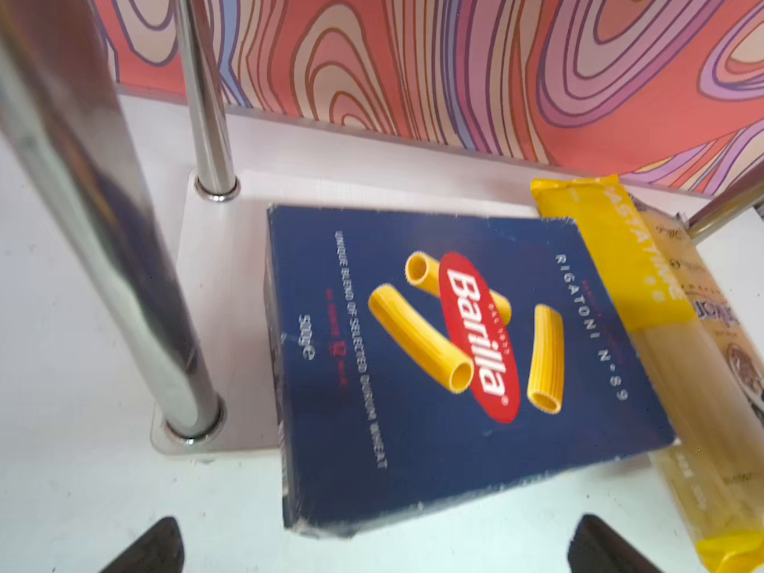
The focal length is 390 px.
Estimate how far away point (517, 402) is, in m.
0.186
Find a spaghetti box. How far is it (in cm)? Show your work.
Pixel: (461, 379)
Opposite edges: (457, 216), (481, 494)
Span in the image = √((481 − 457)² + (494 − 216)²) = 279 px
Physical span ≈ 14.1 cm
Depth = focal length × physical span ÷ span in the image = 390 × 14.1 ÷ 279 = 19.7 cm
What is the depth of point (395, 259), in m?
0.201
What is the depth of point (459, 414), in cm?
17.4
